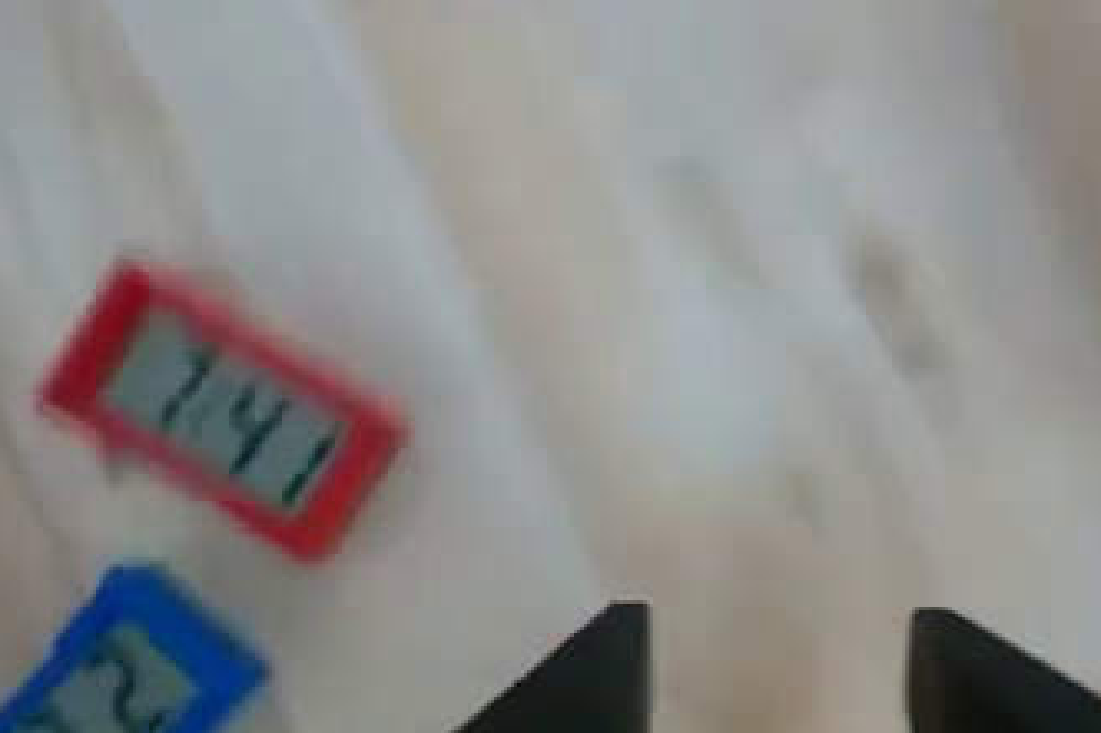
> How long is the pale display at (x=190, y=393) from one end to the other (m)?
0.045
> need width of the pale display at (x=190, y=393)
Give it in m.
0.021
